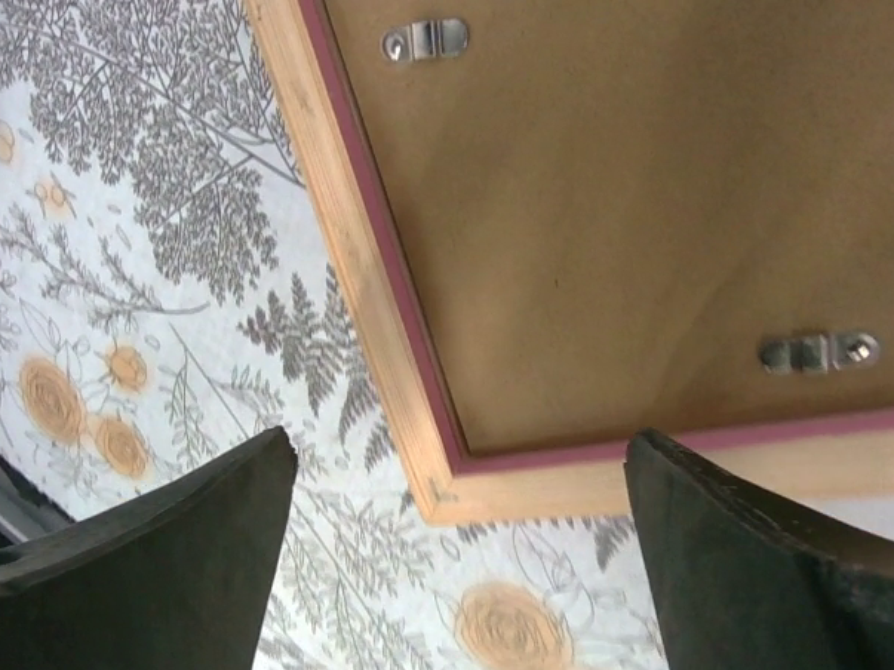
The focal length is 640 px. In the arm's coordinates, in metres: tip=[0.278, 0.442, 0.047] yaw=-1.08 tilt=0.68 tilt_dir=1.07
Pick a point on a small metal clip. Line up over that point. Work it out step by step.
Small metal clip: at (430, 37)
Where the gripper would land: (501, 399)
Gap right in the image ≈ -0.019 m
Gap up in the image ≈ 0.090 m
Image right, in the arm's axes = (cos(yaw), sin(yaw)) = (cos(-1.08), sin(-1.08)) = (0.471, -0.882)
Image up, in the arm's axes = (-sin(yaw), cos(yaw)) = (0.882, 0.471)
Move = gap right * image right + gap up * image up = -0.019 * (0.471, -0.882) + 0.090 * (0.882, 0.471) = (0.070, 0.059) m
New position = tip + move = (0.278, 0.442) + (0.070, 0.059) = (0.348, 0.501) m
Length of the move = sqrt(0.070^2 + 0.059^2) = 0.092 m
Lined up already (within 0.02 m)? 0.092 >= 0.02, so no
